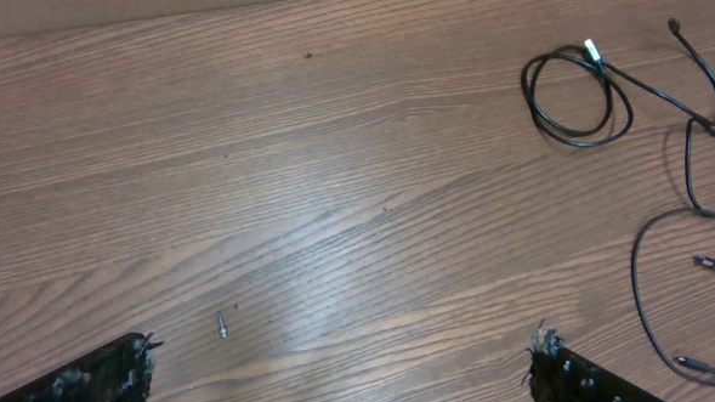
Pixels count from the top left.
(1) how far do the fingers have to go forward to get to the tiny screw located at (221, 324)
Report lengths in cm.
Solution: Approximately 21.0 centimeters
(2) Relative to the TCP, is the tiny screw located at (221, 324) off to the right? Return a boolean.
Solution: False
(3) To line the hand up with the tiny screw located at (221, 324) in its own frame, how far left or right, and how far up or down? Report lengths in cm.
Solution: Left 11.5 centimeters / down 17.3 centimeters
